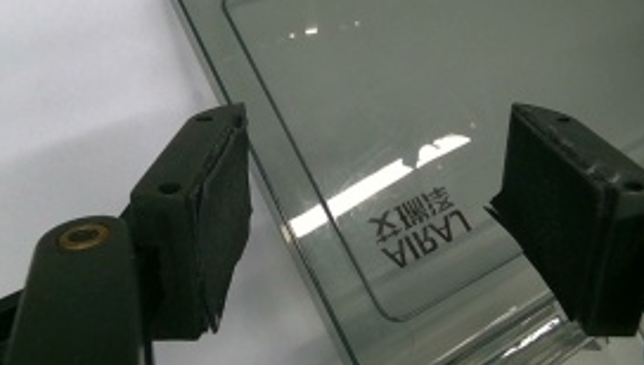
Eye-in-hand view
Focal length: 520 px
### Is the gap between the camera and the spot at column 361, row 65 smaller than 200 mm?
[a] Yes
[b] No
[a]

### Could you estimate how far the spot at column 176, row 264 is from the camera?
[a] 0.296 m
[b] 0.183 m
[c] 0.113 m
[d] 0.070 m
[d]

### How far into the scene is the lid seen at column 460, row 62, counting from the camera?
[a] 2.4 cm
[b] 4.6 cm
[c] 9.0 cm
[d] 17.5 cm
[d]

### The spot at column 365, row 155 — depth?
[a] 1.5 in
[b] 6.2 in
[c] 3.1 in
[b]

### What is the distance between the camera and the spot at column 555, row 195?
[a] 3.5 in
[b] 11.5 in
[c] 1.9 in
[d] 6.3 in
[a]

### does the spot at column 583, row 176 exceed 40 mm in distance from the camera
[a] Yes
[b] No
[a]

